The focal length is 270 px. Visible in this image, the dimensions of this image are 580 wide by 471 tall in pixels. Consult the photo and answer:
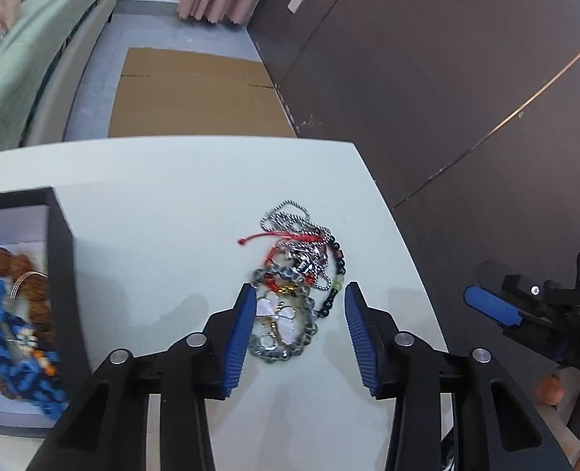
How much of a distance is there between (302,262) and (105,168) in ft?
0.570

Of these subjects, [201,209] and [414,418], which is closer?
[414,418]

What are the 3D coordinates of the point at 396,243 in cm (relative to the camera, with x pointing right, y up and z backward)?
(11.6, -0.9, -27.6)

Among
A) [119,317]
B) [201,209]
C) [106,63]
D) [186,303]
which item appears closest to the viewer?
[119,317]

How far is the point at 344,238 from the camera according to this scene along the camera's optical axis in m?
0.247

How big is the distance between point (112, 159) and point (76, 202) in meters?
0.047

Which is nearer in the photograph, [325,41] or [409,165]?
[409,165]

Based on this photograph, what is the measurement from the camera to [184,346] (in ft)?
0.246

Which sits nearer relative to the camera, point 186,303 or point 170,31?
point 186,303

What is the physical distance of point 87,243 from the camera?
141mm

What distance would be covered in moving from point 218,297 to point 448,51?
717mm

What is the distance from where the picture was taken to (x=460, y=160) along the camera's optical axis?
1.657 ft

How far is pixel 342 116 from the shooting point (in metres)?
0.794

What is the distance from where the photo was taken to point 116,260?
0.148 meters

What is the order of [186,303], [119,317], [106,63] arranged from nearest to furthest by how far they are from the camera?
[119,317] < [186,303] < [106,63]

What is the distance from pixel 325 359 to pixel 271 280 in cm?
7.5

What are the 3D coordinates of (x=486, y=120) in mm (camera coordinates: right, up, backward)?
(434, 250, -428)

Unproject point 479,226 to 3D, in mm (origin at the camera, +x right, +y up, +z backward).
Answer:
(424, 15, -488)

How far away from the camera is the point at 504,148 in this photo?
0.409 meters

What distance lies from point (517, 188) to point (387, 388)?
1.884ft

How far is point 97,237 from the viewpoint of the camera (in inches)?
5.75

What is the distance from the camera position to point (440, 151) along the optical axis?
1.787 ft

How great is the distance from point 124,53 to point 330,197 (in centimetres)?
117.4
